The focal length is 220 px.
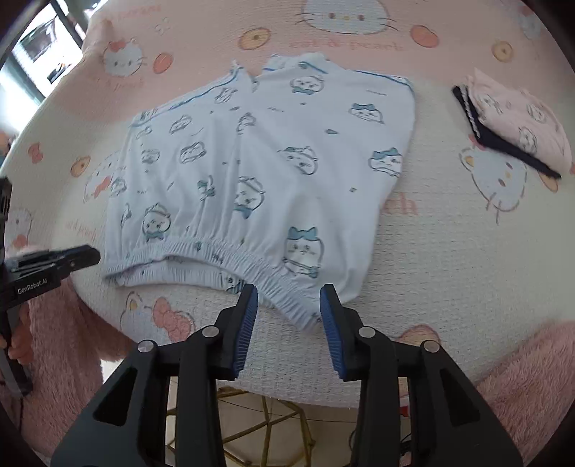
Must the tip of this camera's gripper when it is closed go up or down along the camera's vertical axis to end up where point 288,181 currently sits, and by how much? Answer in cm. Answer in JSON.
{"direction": "up", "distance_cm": 8.4}

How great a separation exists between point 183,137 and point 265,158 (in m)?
0.139

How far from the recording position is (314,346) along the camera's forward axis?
0.447 feet

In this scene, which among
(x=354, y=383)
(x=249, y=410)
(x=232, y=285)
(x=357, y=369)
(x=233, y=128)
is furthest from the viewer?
(x=249, y=410)

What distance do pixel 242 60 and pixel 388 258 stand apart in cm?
41.3

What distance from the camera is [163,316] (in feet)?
0.536

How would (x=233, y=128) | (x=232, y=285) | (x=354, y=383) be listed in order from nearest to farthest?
(x=354, y=383), (x=232, y=285), (x=233, y=128)

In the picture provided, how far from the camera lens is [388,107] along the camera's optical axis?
0.207m

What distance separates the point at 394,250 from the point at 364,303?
4.5 centimetres

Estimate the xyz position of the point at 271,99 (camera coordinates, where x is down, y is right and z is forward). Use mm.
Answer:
(-176, -19, 247)

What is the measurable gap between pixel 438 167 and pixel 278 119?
0.178m

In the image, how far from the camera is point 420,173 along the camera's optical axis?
0.168 meters

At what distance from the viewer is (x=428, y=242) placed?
0.145 metres

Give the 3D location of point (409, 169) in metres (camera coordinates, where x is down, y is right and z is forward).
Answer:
(-0.060, 0.112, 0.172)

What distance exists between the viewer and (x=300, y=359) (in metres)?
0.134

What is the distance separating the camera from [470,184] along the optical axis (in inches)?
5.97

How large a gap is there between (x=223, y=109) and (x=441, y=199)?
28.3cm

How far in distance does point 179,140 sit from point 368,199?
247mm

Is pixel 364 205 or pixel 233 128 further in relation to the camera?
pixel 233 128

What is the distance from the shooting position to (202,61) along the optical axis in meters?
0.343

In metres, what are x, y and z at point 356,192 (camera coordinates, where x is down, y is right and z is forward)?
(-0.036, 0.058, 0.174)

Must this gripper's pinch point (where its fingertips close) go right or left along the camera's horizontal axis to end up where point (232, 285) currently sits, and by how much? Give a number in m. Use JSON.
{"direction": "left", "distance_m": 0.042}

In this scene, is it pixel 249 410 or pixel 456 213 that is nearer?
pixel 456 213

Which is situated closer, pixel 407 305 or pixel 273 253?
pixel 407 305

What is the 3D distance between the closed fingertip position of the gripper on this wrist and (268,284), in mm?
29

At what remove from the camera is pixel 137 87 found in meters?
0.392

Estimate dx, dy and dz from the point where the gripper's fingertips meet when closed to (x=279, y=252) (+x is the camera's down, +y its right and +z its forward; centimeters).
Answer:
(-2.4, -0.6, 3.7)
